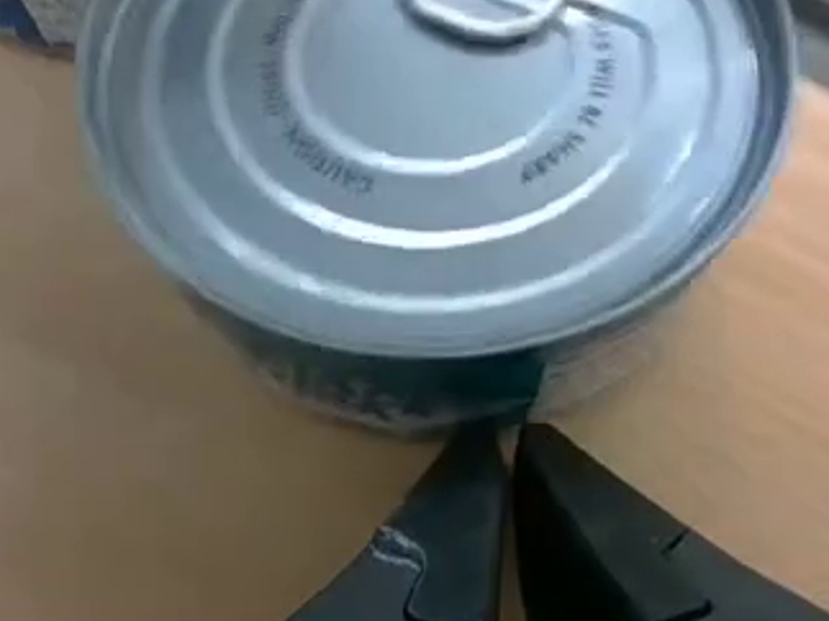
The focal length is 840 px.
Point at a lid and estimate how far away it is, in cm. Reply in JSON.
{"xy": [435, 70], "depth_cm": 9.6}
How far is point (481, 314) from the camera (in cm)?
8.7
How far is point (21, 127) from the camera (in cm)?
13.5
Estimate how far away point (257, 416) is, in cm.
11.5
